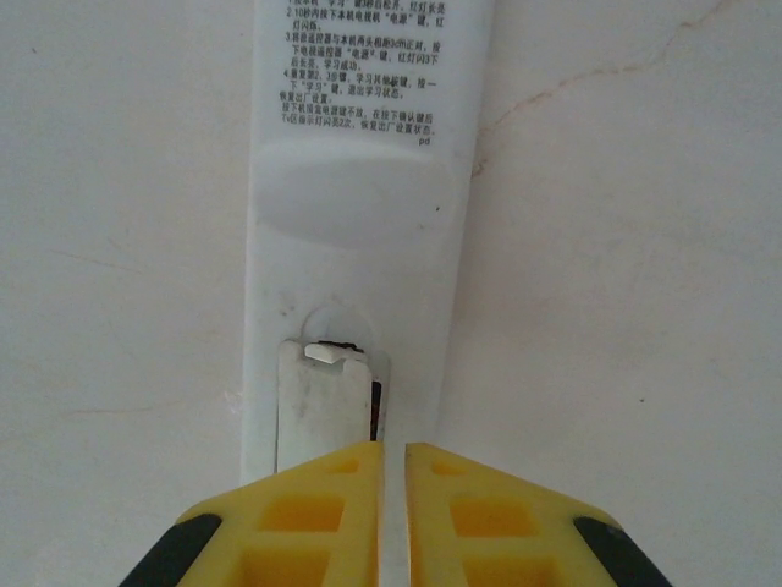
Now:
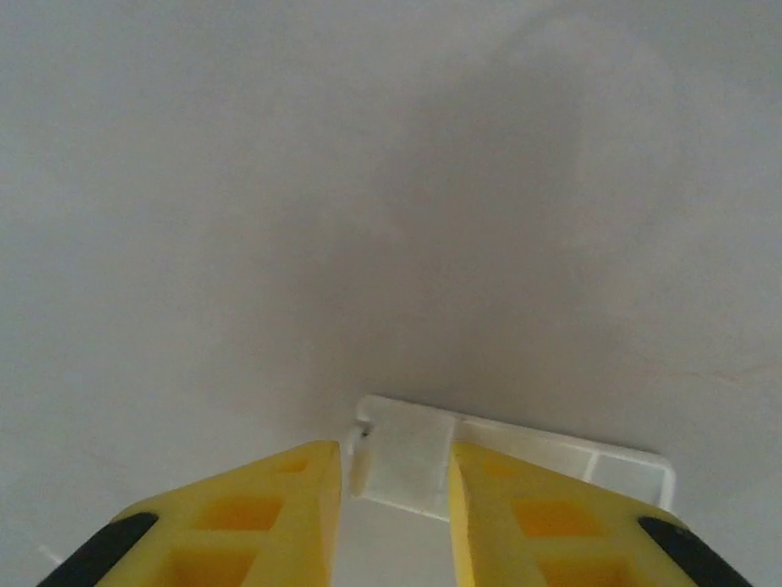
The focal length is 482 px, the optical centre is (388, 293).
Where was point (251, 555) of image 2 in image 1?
on the gripper
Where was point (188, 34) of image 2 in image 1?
out of view
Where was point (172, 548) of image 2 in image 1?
on the gripper
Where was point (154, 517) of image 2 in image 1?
on the gripper
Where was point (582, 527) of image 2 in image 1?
on the gripper
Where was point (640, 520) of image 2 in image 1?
on the gripper
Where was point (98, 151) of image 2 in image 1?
out of view
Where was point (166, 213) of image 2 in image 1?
out of view
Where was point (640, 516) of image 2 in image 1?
on the gripper
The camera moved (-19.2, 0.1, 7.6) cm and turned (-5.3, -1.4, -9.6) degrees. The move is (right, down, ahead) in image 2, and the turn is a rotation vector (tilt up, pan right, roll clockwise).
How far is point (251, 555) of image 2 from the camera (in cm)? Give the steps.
Match in image 1: it moves with the camera, so can't triangulate
Depth by eye ≈ 5.7 cm
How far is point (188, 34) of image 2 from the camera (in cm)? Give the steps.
Match in image 1: out of view, so can't triangulate
Depth by eye ≈ 8.1 cm
